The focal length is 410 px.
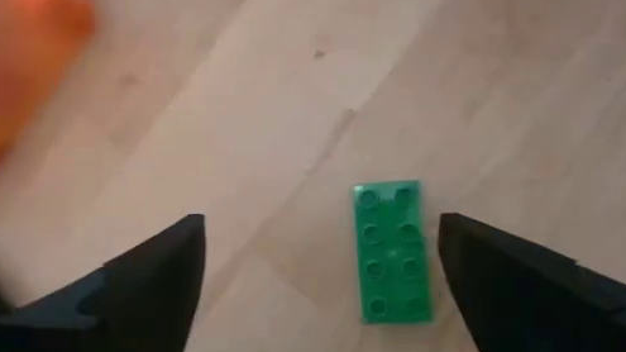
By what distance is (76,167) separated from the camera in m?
0.236

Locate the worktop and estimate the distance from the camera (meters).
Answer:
(506,60), 0.214 meters

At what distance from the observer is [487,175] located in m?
0.208

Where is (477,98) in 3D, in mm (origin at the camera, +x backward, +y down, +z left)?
(-213, -40, -83)

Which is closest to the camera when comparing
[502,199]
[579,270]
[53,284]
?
[579,270]

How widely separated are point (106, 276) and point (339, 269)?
0.505ft

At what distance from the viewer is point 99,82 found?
241mm

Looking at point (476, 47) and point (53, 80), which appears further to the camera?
point (53, 80)

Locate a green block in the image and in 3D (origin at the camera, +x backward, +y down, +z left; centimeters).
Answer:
(391, 251), at (-19.1, 3.4, -3.5)

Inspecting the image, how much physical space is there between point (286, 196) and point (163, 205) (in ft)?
0.232

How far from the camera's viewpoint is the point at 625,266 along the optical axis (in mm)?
197

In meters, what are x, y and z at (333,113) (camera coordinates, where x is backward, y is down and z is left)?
(-0.221, -0.034, -0.010)

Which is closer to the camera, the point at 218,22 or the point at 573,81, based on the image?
the point at 573,81

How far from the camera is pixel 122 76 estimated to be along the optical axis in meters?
0.239

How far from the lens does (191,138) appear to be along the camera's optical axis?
229mm

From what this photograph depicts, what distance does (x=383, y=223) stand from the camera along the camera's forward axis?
0.632 ft

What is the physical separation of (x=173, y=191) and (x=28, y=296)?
11.0cm

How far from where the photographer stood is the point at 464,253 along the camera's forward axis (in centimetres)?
9.4

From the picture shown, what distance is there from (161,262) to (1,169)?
23.5 cm
